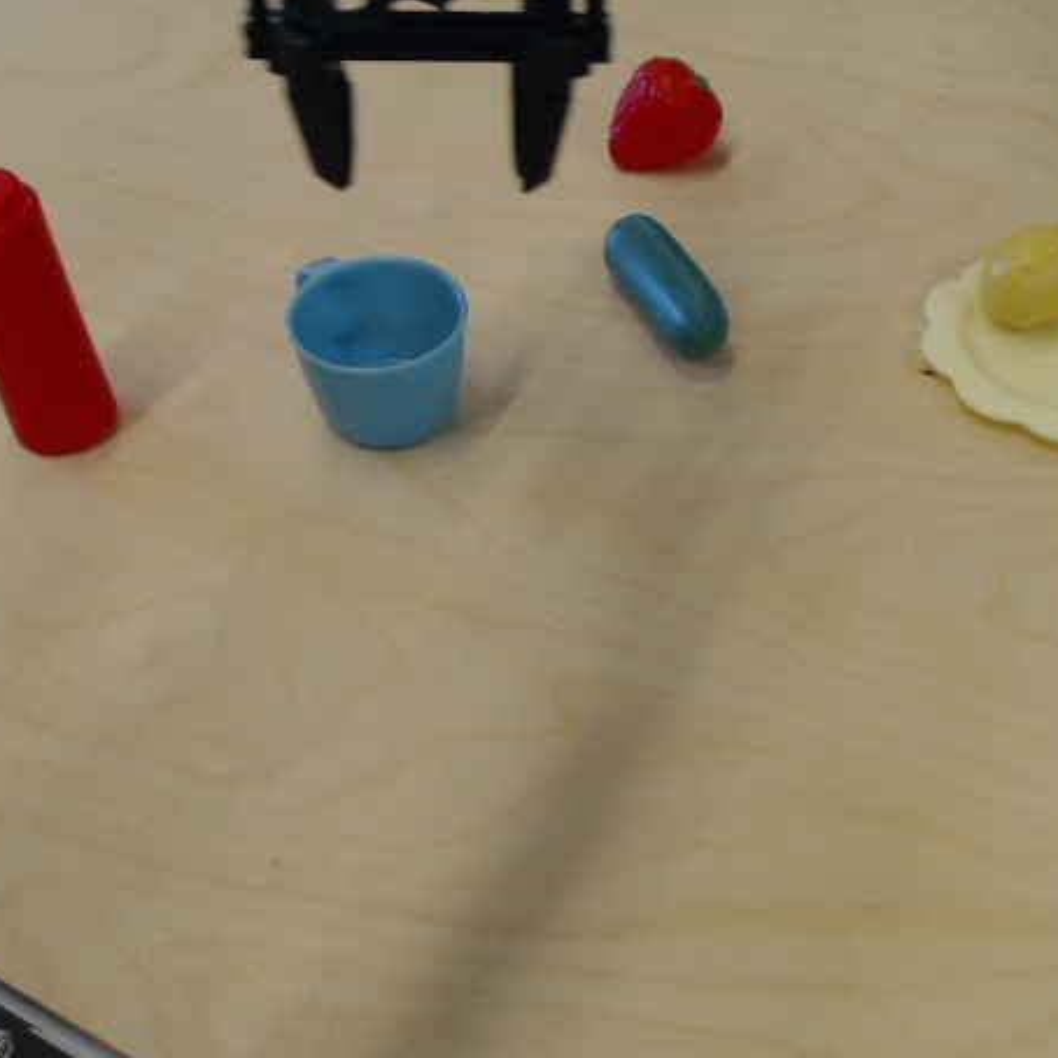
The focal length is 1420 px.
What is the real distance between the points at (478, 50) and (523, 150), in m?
0.031
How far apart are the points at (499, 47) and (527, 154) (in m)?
0.032
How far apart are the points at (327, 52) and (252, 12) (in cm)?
2.4
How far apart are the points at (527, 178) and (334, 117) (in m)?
0.059
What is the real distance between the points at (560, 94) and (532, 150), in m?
0.021
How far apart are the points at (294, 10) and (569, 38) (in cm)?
7.4
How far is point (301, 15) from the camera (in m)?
0.382
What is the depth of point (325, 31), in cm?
38.6
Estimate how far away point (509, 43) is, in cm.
39.0
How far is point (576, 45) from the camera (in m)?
0.391
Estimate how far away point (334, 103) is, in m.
0.393
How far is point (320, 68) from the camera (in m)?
0.384
